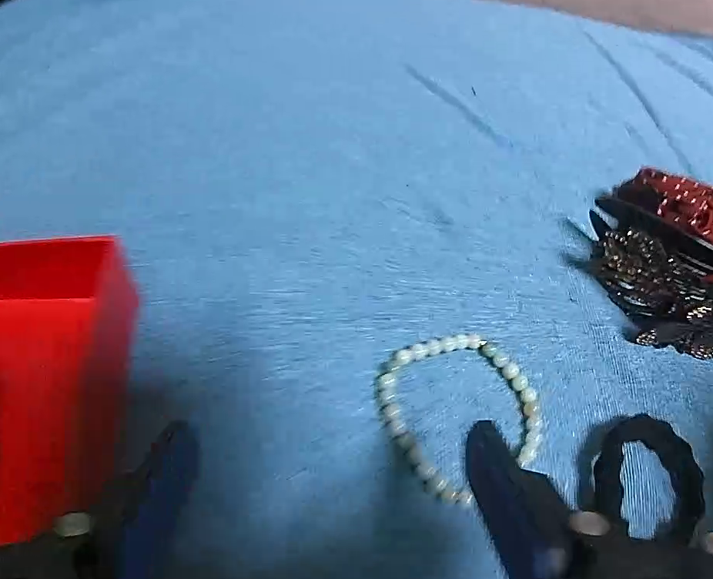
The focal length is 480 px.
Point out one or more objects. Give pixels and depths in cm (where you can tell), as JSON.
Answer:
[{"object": "pale pearl bracelet", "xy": [440, 345]}, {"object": "black hair tie", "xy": [644, 426]}, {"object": "red tray", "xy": [51, 283], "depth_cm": 15.6}]

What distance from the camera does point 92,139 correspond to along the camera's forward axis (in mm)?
225

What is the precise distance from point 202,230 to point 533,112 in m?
0.209

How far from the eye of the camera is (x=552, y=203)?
22.0 cm

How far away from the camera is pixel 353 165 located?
0.732ft

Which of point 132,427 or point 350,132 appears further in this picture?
point 350,132

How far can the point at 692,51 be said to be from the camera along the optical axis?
1.326 ft

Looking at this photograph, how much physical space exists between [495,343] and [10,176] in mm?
259

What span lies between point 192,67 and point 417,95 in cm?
14.7

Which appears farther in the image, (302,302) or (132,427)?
(302,302)

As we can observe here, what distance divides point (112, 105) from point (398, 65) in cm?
18.3

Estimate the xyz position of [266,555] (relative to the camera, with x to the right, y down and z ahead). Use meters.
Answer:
(-0.026, 0.079, 0.123)

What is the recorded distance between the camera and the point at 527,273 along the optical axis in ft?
0.632

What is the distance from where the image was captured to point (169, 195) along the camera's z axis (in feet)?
0.668

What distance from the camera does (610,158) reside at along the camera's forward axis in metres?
0.248

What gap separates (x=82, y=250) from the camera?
146 millimetres

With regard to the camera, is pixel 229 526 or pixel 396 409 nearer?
pixel 229 526

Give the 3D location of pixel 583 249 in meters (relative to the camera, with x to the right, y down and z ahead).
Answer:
(0.107, -0.019, 0.204)
